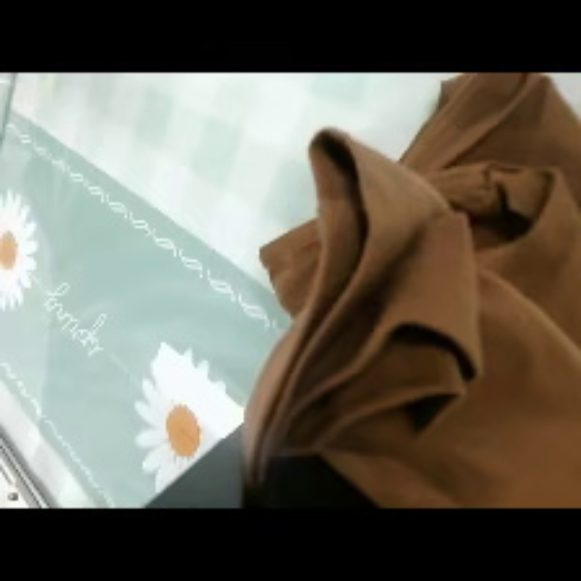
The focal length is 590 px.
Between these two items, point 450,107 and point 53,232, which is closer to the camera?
point 450,107

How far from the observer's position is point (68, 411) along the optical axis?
599mm

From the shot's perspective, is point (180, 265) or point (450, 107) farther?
point (180, 265)

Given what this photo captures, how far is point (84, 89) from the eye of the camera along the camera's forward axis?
550mm

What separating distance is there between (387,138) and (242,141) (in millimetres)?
116

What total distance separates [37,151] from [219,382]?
1.140ft

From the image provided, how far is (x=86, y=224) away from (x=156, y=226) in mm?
109

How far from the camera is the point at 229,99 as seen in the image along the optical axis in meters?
0.42

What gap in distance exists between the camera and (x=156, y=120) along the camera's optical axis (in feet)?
1.56

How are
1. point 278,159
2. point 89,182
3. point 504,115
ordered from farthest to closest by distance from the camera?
point 89,182
point 278,159
point 504,115

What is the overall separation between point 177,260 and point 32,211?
25.1cm

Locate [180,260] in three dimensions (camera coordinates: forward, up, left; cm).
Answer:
(46.3, 4.8, 5.6)

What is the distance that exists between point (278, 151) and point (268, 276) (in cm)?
8.2

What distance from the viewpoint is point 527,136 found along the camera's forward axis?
0.28 m

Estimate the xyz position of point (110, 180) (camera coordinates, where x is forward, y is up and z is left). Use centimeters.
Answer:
(52.6, 12.6, 12.6)

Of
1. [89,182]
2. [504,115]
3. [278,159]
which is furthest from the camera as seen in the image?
[89,182]

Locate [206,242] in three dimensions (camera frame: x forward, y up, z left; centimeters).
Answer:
(44.1, 6.0, 3.4)

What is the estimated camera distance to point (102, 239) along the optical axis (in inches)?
21.25

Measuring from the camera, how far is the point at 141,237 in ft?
1.64

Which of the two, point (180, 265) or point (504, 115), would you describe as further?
point (180, 265)

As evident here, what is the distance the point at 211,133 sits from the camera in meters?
0.43

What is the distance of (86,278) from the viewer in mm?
561

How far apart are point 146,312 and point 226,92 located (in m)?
0.19
